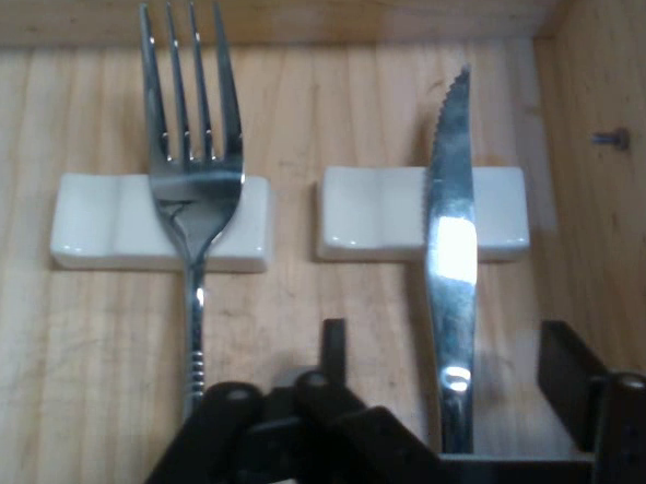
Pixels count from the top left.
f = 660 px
Between the fork seen at [194, 177] and the point at [92, 104], the one closer to the camera is the fork seen at [194, 177].
Between the point at [643, 86] and the point at [110, 258], the one closer to the camera is the point at [643, 86].
A straight line from the point at [326, 174] to the fork seen at [194, 177] would be 4.7 cm long.
In the real scene, the point at [104, 472] and the point at [110, 258] are separated by 7.2 cm, point to point.
The point at [104, 472] is at a depth of 22.3 cm.
From the lens, the point at [326, 174] is about 24.0 cm away.
The actual distance between the point at [162, 276] and the point at [19, 251] is close to 5.4 cm.
